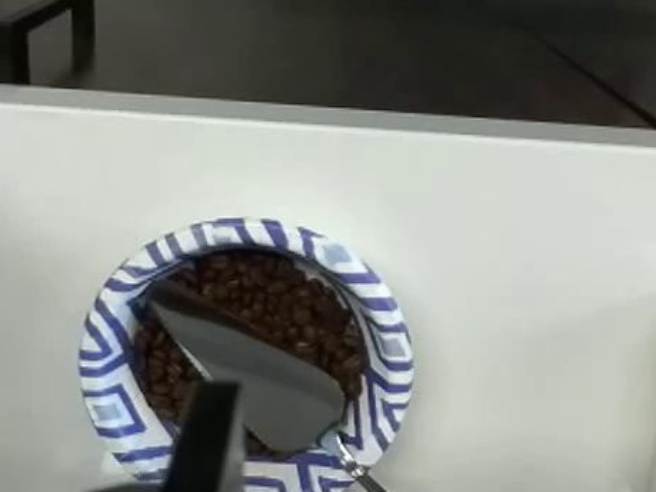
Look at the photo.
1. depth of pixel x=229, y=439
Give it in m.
0.137 m
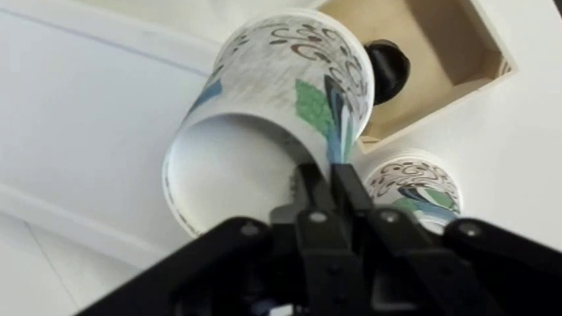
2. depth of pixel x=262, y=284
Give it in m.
0.123 m
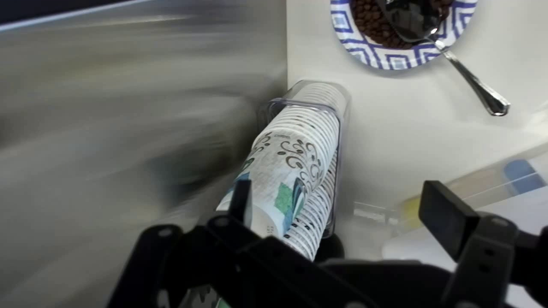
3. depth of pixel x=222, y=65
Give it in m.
0.347 m
